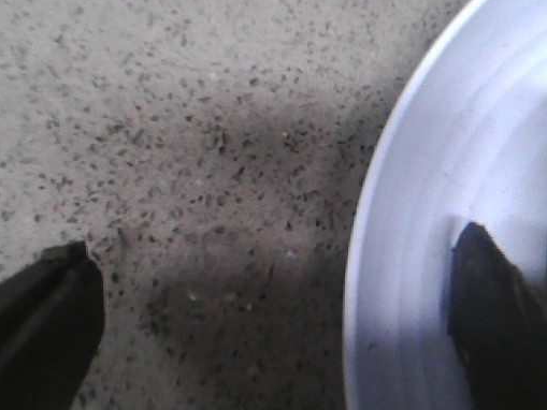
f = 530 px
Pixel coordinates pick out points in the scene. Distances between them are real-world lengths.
Straight-line distance, the point at 291,133 to the point at 26,380: 3.6 inches.
In this image, the depth of the point at 249,16 is roughly 6.0 inches.
Seen from the camera, the point at 26,380 lies at a depth of 3.0 inches.
The camera sees the point at 291,133 at a depth of 5.8 inches.
The point at 396,41 sits 5.9 inches from the camera.
